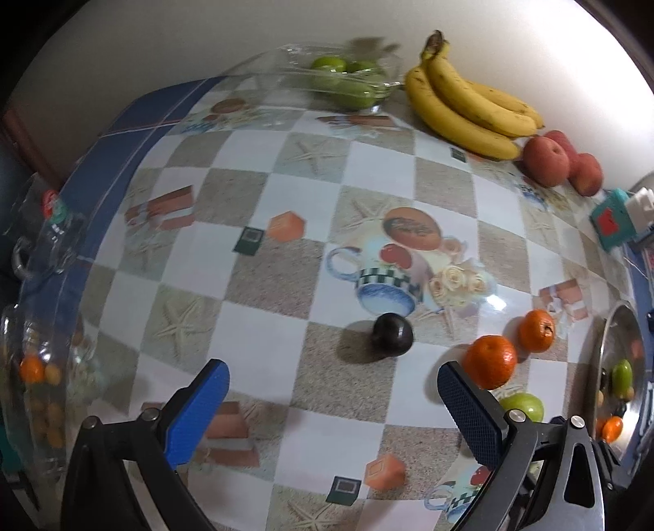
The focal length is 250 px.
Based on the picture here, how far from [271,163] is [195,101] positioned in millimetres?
243

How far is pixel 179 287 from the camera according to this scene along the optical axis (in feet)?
0.584

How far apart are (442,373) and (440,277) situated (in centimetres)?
10.2

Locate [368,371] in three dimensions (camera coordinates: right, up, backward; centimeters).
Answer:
(2.5, -5.7, -16.5)

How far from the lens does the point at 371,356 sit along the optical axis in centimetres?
16.8

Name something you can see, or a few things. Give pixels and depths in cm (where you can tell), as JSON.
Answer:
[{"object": "clear jar", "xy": [37, 388]}, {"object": "glass mug", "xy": [45, 237]}, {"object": "oranges", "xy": [489, 362], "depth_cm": 13.6}, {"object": "dark plum", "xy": [393, 336], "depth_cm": 15.1}]

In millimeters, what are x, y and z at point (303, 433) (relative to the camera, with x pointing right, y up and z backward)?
(-18, -99, -149)

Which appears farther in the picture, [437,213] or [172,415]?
[437,213]

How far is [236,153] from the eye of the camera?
0.716 ft

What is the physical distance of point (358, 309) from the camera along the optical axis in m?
0.178

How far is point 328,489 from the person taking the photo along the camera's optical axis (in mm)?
134

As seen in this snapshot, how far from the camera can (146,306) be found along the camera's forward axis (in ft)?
0.563

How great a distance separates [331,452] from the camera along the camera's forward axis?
0.475ft

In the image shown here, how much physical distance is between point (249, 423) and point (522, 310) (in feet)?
0.803

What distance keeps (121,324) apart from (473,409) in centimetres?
25.7

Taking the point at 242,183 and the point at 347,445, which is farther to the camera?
the point at 242,183

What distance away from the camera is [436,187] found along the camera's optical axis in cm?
21.4

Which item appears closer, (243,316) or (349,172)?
(243,316)
